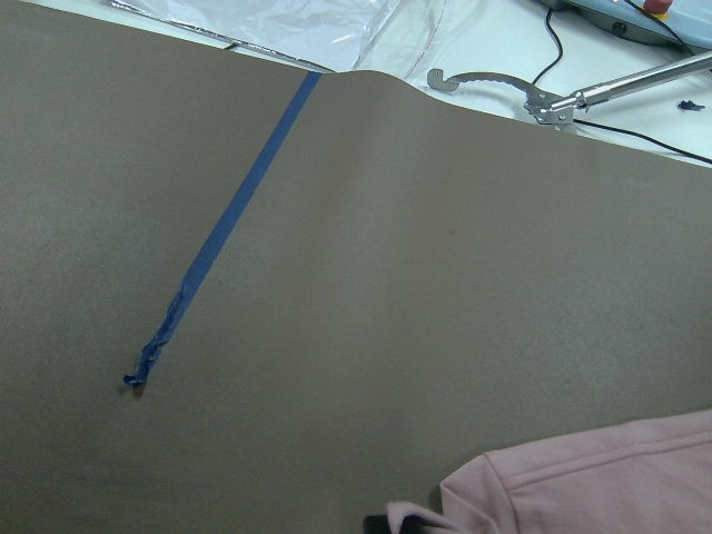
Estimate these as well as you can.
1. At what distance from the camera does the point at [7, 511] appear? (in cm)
19.5 cm.
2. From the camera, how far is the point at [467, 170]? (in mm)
325 mm.
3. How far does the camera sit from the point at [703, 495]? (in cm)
21.9 cm.
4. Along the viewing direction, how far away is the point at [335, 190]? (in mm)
306 mm.
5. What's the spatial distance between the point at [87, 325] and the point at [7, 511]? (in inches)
3.2 in.
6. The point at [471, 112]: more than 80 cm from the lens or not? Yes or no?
No.
